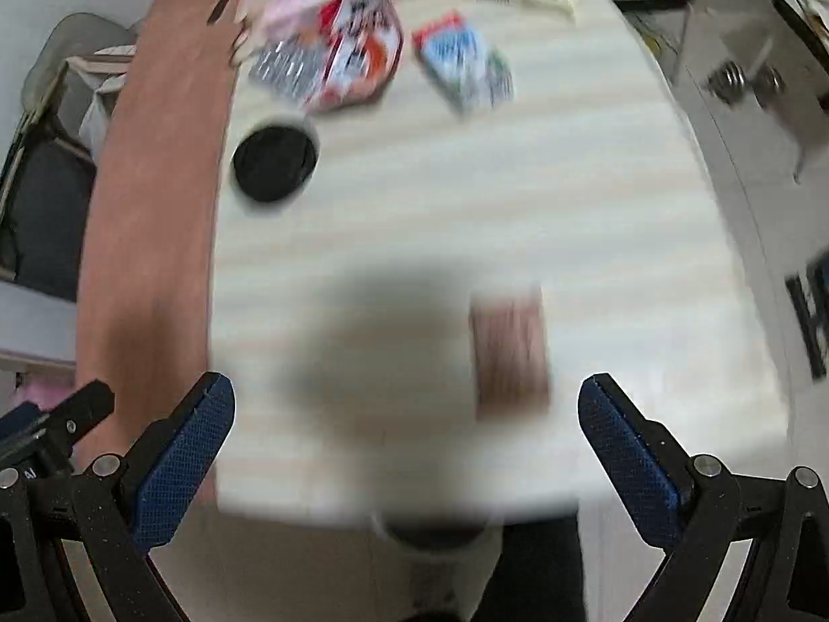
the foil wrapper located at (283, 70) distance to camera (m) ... 0.405
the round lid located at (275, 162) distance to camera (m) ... 0.365
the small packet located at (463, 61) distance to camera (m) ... 0.312
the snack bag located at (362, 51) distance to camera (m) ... 0.374
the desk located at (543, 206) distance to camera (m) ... 0.288
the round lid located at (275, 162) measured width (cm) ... 8.6
